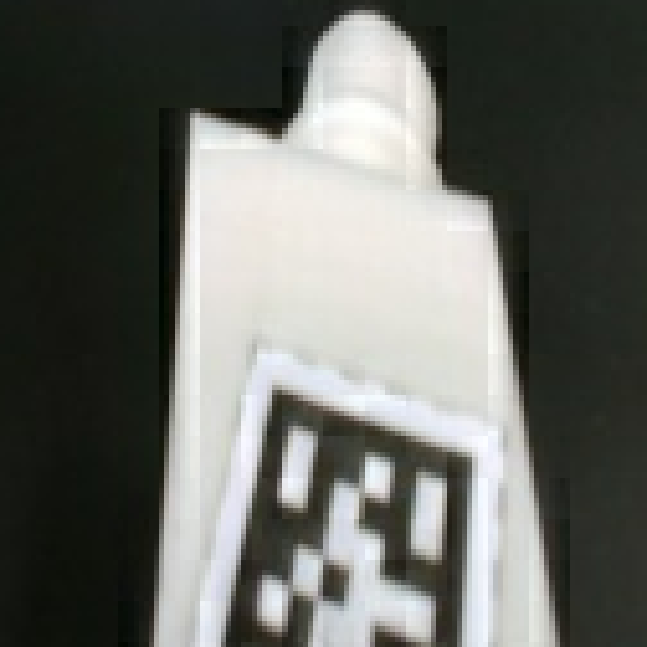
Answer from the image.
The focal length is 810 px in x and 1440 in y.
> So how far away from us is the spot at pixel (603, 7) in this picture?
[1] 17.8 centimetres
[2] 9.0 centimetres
1
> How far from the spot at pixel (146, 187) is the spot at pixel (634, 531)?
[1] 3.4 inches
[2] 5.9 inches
1
